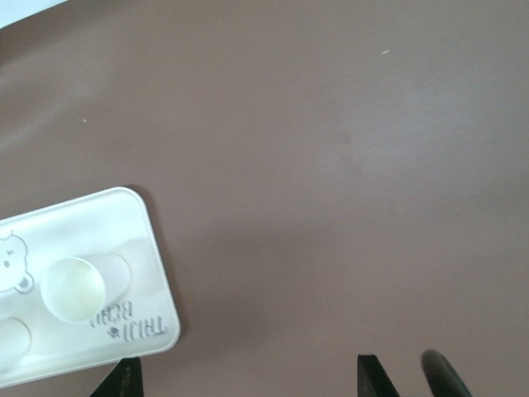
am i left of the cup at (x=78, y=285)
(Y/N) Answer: N
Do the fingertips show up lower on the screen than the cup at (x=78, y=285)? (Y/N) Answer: Y
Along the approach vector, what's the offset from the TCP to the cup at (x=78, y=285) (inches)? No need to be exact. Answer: 11in
